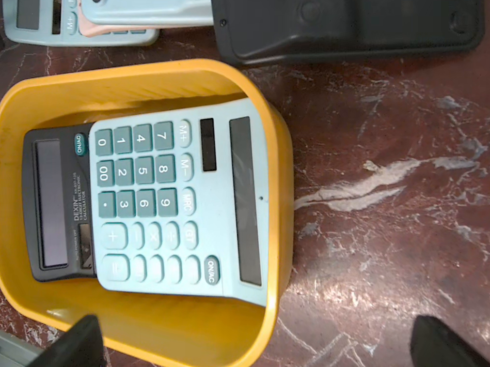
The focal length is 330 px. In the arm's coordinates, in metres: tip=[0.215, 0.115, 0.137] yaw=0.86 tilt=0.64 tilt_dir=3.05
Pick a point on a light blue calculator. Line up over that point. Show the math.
Light blue calculator: pixel (180, 165)
Going straight down, the gripper lands at: (336, 238)
Error right in the picture ≈ -0.098 m
Error up in the picture ≈ 0.045 m
Picture right, in the arm's axes = (cos(yaw), sin(yaw)) = (cos(0.86), sin(0.86)) = (0.652, 0.758)
Picture up, in the arm's axes = (-sin(yaw), cos(yaw)) = (-0.758, 0.652)
Move = error right * picture right + error up * picture up = -0.098 * (0.652, 0.758) + 0.045 * (-0.758, 0.652) = (-0.098, -0.045) m
New position = tip + move = (0.215, 0.115) + (-0.098, -0.045) = (0.117, 0.070) m
Distance to move = sqrt((-0.098)^2 + (-0.045)^2) = 0.108 m
Already lined up (within 0.02 m)? 0.108 >= 0.02, so no
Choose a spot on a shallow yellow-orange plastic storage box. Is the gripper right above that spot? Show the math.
Shallow yellow-orange plastic storage box: pixel (202, 336)
Going straight down, the gripper lands at: (336, 238)
Error right in the picture ≈ -0.074 m
Error up in the picture ≈ -0.054 m
Picture right, in the arm's axes = (cos(yaw), sin(yaw)) = (cos(0.86), sin(0.86)) = (0.652, 0.758)
Picture up, in the arm's axes = (-sin(yaw), cos(yaw)) = (-0.758, 0.652)
Move = error right * picture right + error up * picture up = -0.074 * (0.652, 0.758) + (-0.054) * (-0.758, 0.652) = (-0.007, -0.091) m
New position = tip + move = (0.215, 0.115) + (-0.007, -0.091) = (0.208, 0.024) m
Distance to move = sqrt((-0.007)^2 + (-0.091)^2) = 0.091 m
Lined up (within 0.02 m)? 0.091 >= 0.02, so no
